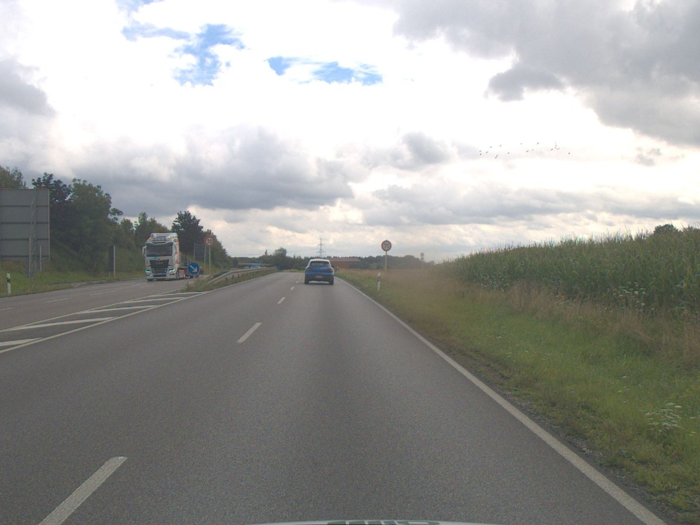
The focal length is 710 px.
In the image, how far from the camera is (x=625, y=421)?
6893 mm

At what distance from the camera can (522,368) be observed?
35.0ft

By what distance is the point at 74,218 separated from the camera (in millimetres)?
72510

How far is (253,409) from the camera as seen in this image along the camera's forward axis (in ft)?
24.2

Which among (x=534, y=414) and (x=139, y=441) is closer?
(x=139, y=441)

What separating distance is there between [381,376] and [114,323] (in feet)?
30.7

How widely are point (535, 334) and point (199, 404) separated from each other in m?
10.4

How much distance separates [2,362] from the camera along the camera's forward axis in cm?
1062

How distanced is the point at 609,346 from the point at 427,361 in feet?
12.8

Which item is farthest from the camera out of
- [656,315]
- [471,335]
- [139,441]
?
[471,335]

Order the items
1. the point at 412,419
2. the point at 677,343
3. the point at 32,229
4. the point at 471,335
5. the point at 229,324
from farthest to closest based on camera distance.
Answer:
the point at 32,229 > the point at 229,324 > the point at 471,335 > the point at 677,343 > the point at 412,419

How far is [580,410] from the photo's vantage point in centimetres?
751

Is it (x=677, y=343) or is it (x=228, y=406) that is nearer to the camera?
(x=228, y=406)

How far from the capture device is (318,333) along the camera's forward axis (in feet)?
49.2

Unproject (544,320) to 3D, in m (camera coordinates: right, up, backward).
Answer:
(4.86, -1.37, -17.70)

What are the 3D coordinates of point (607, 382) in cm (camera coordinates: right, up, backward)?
(337, -150, -930)

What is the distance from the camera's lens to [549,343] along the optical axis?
12948 mm

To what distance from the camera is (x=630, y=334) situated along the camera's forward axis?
13097 millimetres

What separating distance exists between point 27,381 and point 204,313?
429 inches

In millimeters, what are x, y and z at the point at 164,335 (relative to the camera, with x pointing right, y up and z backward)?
(-3772, -1422, -14359)

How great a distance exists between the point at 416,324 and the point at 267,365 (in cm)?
792

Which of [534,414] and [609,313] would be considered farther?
[609,313]

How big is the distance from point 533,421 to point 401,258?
113ft
